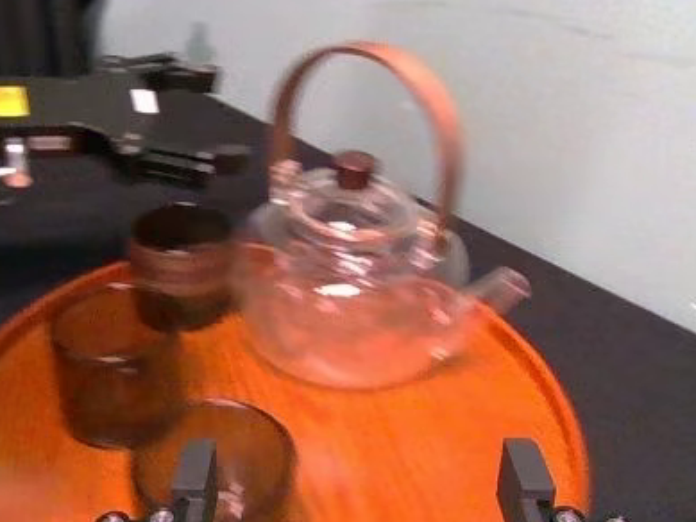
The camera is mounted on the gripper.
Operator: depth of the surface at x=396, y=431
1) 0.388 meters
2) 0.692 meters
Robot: 1) 0.388 meters
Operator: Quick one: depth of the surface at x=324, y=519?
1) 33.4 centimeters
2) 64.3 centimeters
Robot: 1) 33.4 centimeters
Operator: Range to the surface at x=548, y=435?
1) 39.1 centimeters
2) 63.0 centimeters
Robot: 1) 39.1 centimeters
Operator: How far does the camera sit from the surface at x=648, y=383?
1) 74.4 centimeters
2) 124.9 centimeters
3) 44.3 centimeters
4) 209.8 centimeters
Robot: 3) 44.3 centimeters
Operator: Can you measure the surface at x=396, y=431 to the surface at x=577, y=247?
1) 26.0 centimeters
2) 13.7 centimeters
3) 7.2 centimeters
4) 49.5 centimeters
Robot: 1) 26.0 centimeters
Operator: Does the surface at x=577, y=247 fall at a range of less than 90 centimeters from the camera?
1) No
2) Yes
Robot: 2) Yes
